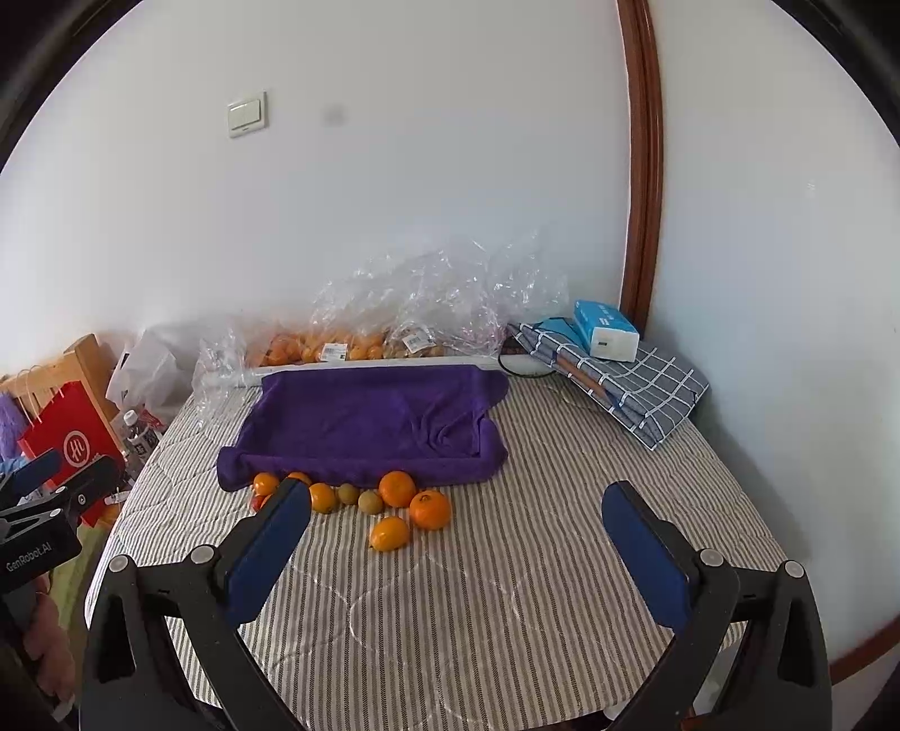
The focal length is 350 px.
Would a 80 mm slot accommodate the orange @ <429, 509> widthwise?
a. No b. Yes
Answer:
b. Yes
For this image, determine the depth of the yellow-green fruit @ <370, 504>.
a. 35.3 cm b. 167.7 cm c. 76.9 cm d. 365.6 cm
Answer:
a. 35.3 cm
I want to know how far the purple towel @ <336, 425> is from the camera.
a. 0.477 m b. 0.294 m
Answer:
a. 0.477 m
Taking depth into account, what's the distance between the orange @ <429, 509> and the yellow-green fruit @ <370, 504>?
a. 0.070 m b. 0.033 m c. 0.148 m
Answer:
a. 0.070 m
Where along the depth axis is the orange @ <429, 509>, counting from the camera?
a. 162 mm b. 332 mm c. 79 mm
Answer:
b. 332 mm
